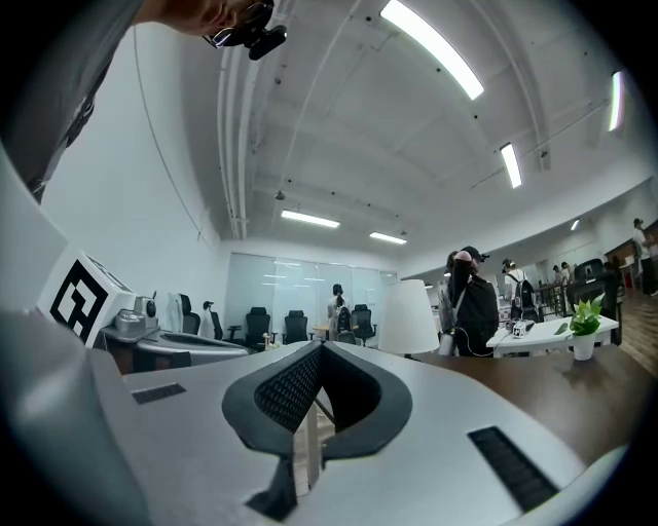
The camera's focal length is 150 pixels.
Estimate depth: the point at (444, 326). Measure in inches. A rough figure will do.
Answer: 42 in.
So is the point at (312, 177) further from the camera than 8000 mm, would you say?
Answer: No.
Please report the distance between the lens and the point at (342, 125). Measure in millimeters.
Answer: 1978 mm.
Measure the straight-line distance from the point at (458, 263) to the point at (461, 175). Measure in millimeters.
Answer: 3267 mm.
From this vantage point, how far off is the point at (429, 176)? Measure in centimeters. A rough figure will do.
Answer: 278 cm.
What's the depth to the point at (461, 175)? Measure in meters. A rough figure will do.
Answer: 2.54 m.
